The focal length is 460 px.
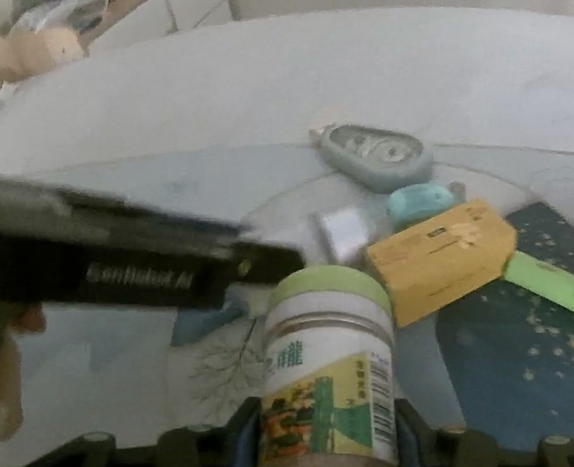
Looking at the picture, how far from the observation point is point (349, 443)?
10.1cm

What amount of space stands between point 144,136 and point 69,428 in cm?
29.2

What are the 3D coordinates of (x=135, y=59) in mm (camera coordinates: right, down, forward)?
(-210, -243, 598)

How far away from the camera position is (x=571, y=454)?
0.069 meters

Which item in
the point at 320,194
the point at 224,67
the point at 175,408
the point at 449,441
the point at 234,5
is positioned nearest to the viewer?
the point at 449,441

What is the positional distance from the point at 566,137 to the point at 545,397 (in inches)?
8.23

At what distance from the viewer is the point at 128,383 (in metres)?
0.254

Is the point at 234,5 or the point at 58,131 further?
the point at 234,5

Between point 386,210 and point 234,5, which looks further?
point 234,5

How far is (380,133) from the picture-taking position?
12.84 inches

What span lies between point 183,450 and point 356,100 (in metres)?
0.350

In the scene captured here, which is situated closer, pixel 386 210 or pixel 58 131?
pixel 386 210

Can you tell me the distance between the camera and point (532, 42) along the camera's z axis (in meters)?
0.403

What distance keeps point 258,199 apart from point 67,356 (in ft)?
0.552

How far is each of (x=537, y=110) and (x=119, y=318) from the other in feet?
1.128

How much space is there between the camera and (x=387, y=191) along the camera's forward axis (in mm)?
293

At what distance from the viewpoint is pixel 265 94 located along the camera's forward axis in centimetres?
43.2

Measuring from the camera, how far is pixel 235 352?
245 mm

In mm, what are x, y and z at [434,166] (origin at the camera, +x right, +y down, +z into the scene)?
(97, -46, 301)

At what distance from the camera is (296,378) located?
0.117m

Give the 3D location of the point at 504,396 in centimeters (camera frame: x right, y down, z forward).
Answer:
(10.0, 7.3, 19.1)

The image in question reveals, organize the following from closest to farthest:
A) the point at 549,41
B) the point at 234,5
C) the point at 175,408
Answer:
the point at 175,408, the point at 549,41, the point at 234,5

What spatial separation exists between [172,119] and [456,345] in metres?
0.352
